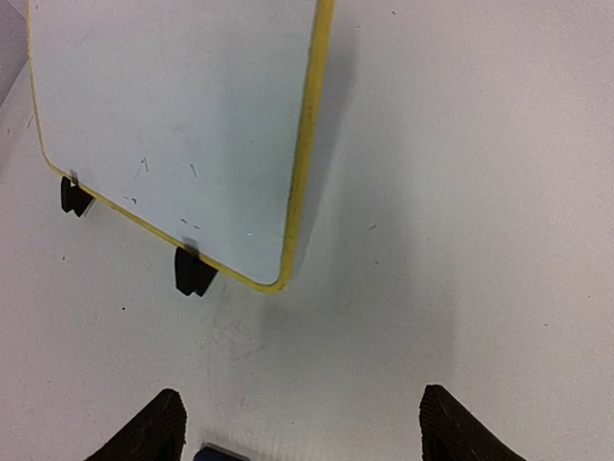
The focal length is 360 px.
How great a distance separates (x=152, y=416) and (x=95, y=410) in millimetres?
229

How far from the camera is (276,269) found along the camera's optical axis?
199 mm

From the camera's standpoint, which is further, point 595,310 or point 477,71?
point 477,71

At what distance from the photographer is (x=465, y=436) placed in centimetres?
6.5

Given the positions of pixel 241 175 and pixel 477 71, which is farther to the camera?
pixel 477 71

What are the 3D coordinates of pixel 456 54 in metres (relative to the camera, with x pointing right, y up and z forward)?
(0.136, 0.159, 0.275)

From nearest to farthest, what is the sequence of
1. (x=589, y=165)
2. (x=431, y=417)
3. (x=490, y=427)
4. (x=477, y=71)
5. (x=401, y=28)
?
(x=431, y=417), (x=490, y=427), (x=589, y=165), (x=477, y=71), (x=401, y=28)

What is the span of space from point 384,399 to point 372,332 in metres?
0.04

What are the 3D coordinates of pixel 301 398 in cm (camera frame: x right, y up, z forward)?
(-0.3, -10.6, 20.8)

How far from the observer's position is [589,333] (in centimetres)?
18.0

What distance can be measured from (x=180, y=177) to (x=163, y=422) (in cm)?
15.4

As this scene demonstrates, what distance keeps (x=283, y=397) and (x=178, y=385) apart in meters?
0.08

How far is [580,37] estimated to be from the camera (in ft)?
0.85

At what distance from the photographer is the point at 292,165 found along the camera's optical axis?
6.43 inches

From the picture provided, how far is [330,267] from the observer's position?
23.4cm

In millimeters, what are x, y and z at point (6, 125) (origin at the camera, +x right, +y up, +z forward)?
(-482, 167, 411)

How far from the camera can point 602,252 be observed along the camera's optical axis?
0.19m

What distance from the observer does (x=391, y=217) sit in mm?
237

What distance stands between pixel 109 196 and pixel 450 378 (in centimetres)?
28.0

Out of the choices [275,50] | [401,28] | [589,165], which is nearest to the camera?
[275,50]

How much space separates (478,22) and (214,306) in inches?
13.98

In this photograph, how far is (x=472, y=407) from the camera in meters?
0.18

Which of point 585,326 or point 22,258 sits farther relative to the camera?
point 22,258
